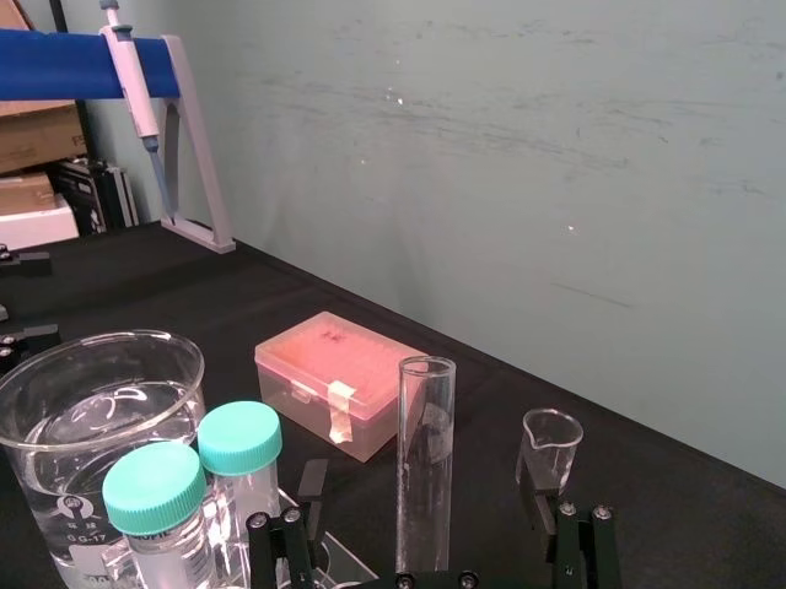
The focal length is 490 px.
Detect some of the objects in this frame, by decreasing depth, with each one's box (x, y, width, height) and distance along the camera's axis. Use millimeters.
- cardboard box: [0, 0, 85, 173], 1485 mm
- cardboard box: [0, 173, 56, 42], 1452 mm
- white box: [0, 196, 79, 54], 1408 mm
- pipette: [99, 0, 78, 225], 539 mm
- pink lidded plastic box: [255, 312, 169, 149], 351 mm
- small glass beaker: [516, 409, 67, 84], 342 mm
- small glass beaker: [0, 330, 204, 259], 248 mm
- clear glass cylinder: [125, 509, 90, 80], 184 mm

